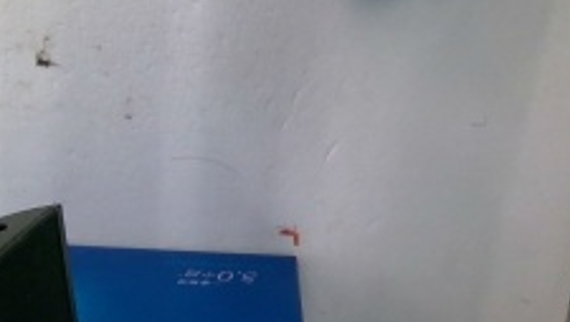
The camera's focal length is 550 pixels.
[request] What is the distance between the spot at pixel 426,74 and the spot at pixel 510,262, measured point to point? Answer in cm.
[reply] 10.3
[request] Measure the straight-line distance from the spot at pixel 388,186 to the spot at pixel 269,145. Answer in cm.
[reply] 5.9
[request] Measure how much further back the spot at pixel 510,262 is relative to the spot at pixel 181,290. Answer in cm.
[reply] 4.9
[request] How far is the spot at pixel 269,145 from me, looking through this camera? Answer in cm.
[reply] 25.5
[request] i need the depth for the spot at pixel 130,112
Answer in cm.
[reply] 25.0
[request] From the camera, how far is the spot at pixel 426,74? Answer in cm.
[reply] 25.1
[request] the camera and the spot at pixel 388,186 more than 40 cm apart?
[reply] no
[request] Depth estimate for the spot at pixel 158,219, please. Answer in cm.
[reply] 26.1
